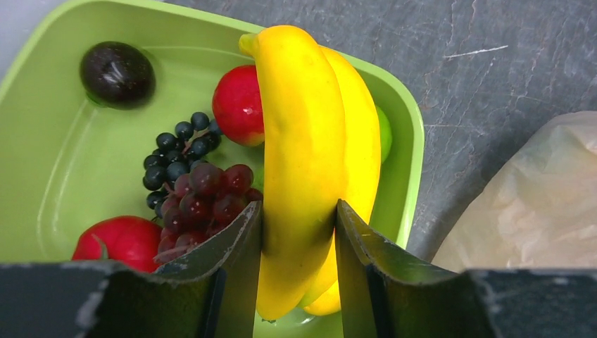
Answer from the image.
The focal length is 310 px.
please estimate depth for the surface at x=283, y=226
(A) 3 centimeters
(B) 13 centimeters
(C) 6 centimeters
B
please estimate depth for the surface at x=426, y=132
(A) 19 centimeters
(B) 31 centimeters
(C) 52 centimeters
(D) 12 centimeters
B
please estimate depth for the surface at x=340, y=66
(A) 16 centimeters
(B) 29 centimeters
A
please estimate depth for the surface at x=66, y=119
(A) 45 centimeters
(B) 31 centimeters
B
please estimate depth for the surface at x=293, y=186
(A) 28 centimeters
(B) 13 centimeters
(C) 19 centimeters
(D) 42 centimeters
B
please estimate depth for the surface at x=485, y=177
(A) 9 centimeters
(B) 17 centimeters
(C) 30 centimeters
(D) 5 centimeters
C
I'd like the distance from the camera to the surface at x=129, y=17.
(A) 18 centimeters
(B) 44 centimeters
(C) 28 centimeters
C
